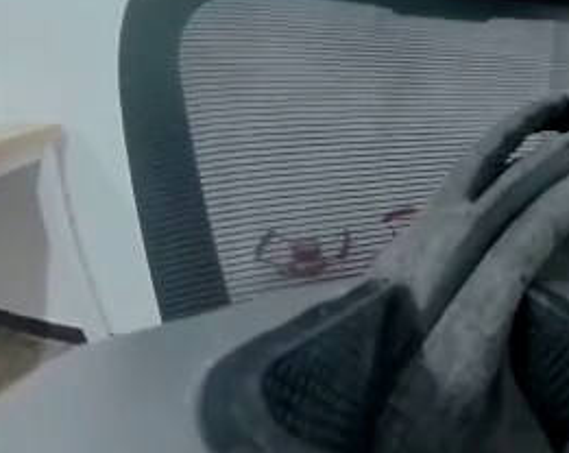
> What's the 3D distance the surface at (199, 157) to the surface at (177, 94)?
Somewhere around 4.9 centimetres.
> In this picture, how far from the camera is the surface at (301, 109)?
That's 24.7 centimetres.
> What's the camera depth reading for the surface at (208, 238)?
I'd say 26.5 centimetres.
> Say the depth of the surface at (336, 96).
Roughly 24.2 centimetres from the viewpoint.
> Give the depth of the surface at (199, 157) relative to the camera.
Depth: 26.0 centimetres.
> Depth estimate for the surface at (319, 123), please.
It's 24.7 centimetres away.
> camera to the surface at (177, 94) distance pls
Its depth is about 25.0 centimetres.
